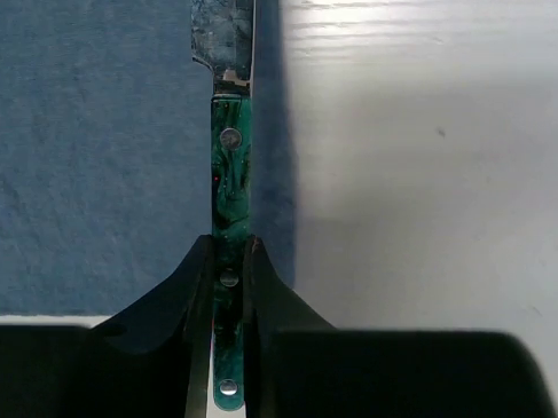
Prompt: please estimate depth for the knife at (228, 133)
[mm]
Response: 128 millimetres

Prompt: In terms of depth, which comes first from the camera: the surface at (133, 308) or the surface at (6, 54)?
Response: The surface at (133, 308)

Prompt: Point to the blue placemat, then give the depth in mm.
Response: (56, 110), 179 millimetres

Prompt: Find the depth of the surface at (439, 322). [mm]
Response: 190 millimetres

